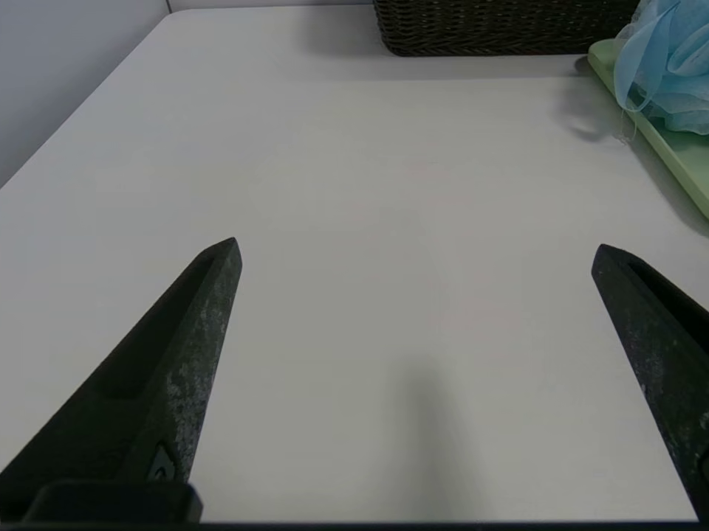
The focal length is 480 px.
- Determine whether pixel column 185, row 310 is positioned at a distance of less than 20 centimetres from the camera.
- yep
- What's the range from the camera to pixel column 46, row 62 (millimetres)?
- approx. 398 millimetres
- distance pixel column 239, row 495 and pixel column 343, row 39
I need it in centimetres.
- approx. 43.8 centimetres
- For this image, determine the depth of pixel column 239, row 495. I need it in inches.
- approx. 6.6 inches
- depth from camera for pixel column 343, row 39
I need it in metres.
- approx. 0.478 metres
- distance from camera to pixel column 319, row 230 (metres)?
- approx. 0.267 metres
